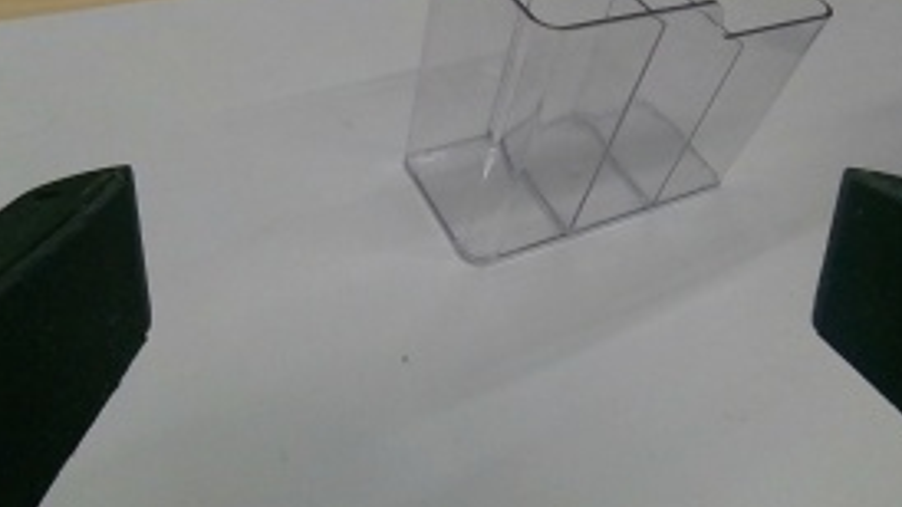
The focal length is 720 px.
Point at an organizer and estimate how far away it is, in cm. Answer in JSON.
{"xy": [620, 31], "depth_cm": 19.1}
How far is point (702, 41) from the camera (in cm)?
21.4
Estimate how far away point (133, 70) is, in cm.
29.7
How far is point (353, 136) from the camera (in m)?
0.29
